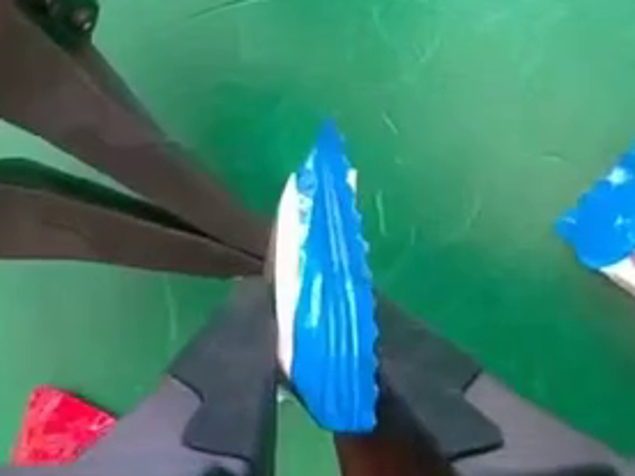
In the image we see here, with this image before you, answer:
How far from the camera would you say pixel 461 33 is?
0.150 metres

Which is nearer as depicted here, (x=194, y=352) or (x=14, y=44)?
(x=194, y=352)

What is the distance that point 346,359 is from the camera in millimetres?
80

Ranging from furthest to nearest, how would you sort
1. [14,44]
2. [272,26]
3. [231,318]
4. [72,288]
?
[72,288] > [272,26] > [14,44] > [231,318]

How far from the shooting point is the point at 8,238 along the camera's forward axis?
0.462 ft

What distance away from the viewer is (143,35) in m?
0.211

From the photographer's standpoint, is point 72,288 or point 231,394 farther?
point 72,288

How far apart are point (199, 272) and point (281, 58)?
58mm

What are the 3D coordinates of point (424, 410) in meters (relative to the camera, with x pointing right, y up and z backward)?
(0.009, -0.015, -0.070)

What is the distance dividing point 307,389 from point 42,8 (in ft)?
0.324

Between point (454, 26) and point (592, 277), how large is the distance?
0.057 metres

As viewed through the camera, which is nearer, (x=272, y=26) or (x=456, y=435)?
(x=456, y=435)

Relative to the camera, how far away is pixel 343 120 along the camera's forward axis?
163 mm

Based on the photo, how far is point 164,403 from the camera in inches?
2.71

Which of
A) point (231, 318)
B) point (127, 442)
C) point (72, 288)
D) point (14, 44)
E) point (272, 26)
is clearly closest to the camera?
point (127, 442)

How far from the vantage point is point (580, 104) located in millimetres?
134

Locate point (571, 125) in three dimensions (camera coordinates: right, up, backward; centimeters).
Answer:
(4.4, 2.0, -13.4)

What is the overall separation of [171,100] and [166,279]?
0.161 ft

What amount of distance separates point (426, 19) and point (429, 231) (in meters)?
0.045

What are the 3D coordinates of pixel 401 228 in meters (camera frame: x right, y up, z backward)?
(0.016, 0.002, -0.150)

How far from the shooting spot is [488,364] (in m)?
0.135

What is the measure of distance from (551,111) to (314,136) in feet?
0.171

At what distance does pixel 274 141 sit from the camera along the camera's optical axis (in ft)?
0.568
